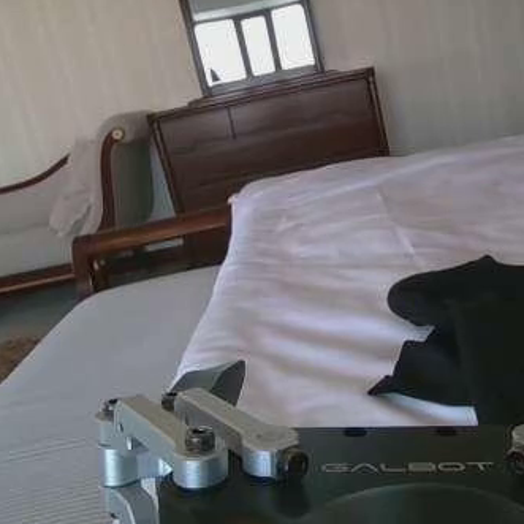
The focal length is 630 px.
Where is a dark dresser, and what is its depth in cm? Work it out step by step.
Position in the image: (219, 143)
Endpoints: (163, 165), (379, 103)
Apparent size = √((379 - 163)² + (165 - 103)²) = 225 px
Physical size ≈ 113.0 cm
Distance from the camera = focal length × physical size / apparent size = 630 × 113.0 / 225 = 316.4 cm
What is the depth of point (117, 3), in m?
3.386
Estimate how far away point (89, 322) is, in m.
1.431
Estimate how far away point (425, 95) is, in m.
3.639
